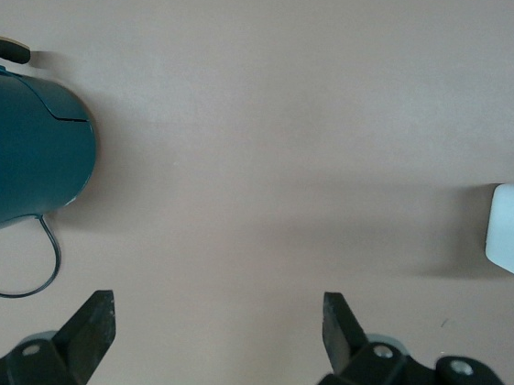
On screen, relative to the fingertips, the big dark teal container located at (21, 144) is higher.
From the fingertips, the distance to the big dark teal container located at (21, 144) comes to 37.0 cm.
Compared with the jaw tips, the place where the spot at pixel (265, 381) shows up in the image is lower.
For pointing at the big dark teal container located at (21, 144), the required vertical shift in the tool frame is up.
